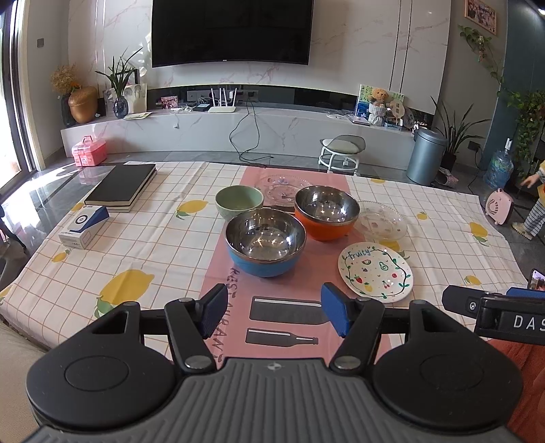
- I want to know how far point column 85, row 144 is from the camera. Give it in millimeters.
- 1583mm.
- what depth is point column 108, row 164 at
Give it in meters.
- 1.685m.
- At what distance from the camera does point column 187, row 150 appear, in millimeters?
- 1843mm.
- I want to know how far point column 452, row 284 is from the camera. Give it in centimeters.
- 41.2cm.
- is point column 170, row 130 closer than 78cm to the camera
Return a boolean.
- False
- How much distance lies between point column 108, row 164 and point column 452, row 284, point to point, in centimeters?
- 220.2cm.
